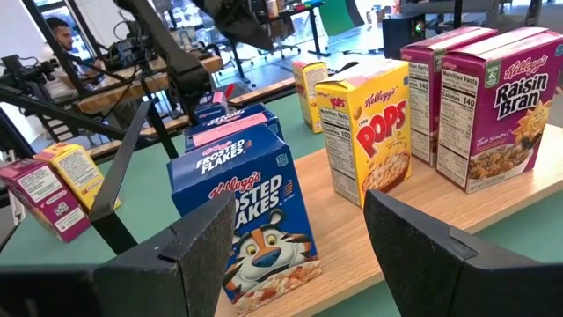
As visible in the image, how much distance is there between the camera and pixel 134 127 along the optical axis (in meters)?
0.23

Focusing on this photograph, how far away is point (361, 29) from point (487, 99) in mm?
3289

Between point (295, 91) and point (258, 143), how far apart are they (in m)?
0.61

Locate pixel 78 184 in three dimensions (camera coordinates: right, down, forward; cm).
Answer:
(-30.9, 3.9, 43.2)

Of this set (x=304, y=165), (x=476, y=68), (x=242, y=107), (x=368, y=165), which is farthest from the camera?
(x=242, y=107)

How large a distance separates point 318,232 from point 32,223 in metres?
0.55

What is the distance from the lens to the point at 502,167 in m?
0.26

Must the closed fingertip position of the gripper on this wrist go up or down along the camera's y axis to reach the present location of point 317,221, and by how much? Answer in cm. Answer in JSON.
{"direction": "down", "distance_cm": 4.3}

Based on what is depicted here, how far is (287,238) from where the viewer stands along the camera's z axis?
0.20 metres

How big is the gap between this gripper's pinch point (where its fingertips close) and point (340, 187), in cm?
19.4

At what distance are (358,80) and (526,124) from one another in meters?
0.15

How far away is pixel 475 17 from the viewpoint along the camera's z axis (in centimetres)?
265.0

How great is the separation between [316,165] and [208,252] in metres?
0.30

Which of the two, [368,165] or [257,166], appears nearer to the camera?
[257,166]

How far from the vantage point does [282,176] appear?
0.576 feet

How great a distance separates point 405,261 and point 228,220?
0.06 metres

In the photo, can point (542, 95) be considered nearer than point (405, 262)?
No

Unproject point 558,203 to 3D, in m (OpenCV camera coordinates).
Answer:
(0.276, 0.045, 0.282)

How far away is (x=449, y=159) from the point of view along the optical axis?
0.27 m

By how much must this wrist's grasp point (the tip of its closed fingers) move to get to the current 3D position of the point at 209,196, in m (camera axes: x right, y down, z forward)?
(-0.051, 0.003, 0.054)

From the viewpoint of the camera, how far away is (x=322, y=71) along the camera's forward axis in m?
0.49

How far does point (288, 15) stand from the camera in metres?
2.68

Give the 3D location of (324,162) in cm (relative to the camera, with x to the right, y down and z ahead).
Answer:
(5.6, 0.4, 36.8)

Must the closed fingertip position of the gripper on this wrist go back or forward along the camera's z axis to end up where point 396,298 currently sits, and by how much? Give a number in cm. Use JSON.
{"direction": "back", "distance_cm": 2.5}

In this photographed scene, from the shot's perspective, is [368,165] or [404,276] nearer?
[404,276]

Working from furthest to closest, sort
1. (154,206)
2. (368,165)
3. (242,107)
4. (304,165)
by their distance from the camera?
(242,107), (154,206), (304,165), (368,165)

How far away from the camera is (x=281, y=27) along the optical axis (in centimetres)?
287.2
